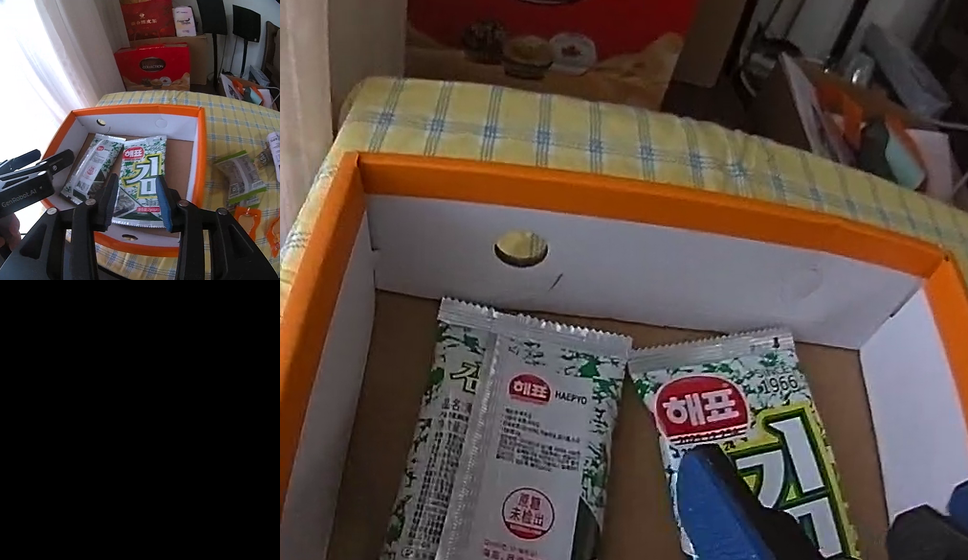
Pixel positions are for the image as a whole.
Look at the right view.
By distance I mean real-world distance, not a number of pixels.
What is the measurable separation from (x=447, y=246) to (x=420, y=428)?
6.6cm

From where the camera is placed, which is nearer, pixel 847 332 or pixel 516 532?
pixel 516 532

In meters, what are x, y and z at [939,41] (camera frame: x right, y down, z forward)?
(0.631, -0.435, 0.948)

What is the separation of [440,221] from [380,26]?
10.75 inches

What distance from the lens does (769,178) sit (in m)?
0.349

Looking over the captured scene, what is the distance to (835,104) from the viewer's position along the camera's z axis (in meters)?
0.743

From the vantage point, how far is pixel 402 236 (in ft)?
0.654

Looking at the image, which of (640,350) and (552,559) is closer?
(552,559)

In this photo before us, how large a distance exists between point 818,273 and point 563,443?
0.124 metres

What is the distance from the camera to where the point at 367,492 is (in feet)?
0.577

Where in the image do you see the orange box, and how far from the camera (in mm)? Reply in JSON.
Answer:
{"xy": [628, 201], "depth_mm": 199}

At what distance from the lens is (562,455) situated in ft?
0.633

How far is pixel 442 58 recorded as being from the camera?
56.8 cm

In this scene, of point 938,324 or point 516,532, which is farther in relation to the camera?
point 938,324

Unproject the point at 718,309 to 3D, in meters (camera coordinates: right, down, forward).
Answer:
(0.040, 0.012, 0.246)

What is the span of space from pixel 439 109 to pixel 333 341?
0.615 feet

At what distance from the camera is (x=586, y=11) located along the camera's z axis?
548mm

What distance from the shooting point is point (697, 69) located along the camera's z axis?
71.8 centimetres
